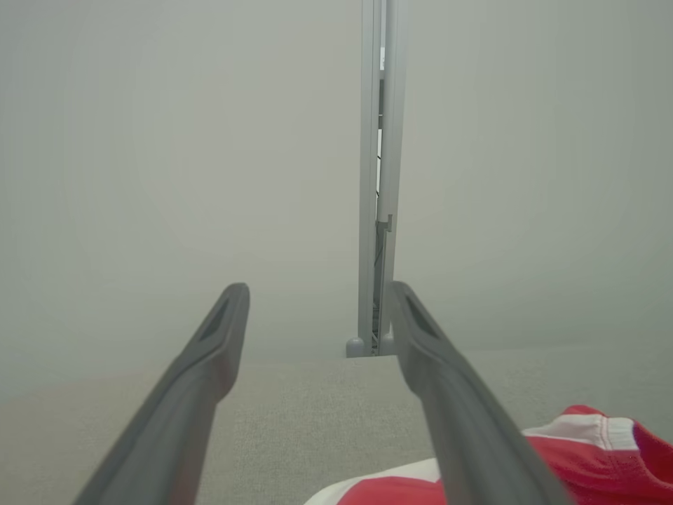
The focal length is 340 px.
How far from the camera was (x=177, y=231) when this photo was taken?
2.053 ft

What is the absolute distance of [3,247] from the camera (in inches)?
23.68

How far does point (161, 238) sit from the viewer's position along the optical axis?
0.626 metres

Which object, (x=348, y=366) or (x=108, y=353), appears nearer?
(x=348, y=366)

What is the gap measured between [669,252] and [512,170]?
1.334 feet

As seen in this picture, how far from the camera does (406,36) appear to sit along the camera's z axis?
1.911 feet

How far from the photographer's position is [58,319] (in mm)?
650

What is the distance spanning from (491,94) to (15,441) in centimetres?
80.3

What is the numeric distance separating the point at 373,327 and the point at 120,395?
49.0 cm

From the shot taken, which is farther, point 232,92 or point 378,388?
point 232,92

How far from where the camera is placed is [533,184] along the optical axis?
664mm

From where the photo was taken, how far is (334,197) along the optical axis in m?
0.636

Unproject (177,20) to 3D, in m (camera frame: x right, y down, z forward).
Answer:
(-0.249, -0.365, 0.535)

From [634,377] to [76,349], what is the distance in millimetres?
930

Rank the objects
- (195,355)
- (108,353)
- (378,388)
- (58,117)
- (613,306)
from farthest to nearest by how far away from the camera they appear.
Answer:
(613,306)
(108,353)
(58,117)
(378,388)
(195,355)

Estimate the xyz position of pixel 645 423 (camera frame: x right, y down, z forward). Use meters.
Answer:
(0.288, 0.159, 0.310)

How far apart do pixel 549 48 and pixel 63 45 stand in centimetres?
80.1

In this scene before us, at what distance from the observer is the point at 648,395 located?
35.2 centimetres

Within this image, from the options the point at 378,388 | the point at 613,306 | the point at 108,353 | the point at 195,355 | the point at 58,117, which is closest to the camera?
the point at 195,355

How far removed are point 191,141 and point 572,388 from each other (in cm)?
64.4

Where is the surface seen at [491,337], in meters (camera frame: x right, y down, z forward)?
(0.339, 0.186, 0.755)

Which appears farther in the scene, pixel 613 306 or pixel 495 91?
pixel 613 306

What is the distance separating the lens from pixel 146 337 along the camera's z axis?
2.225 feet
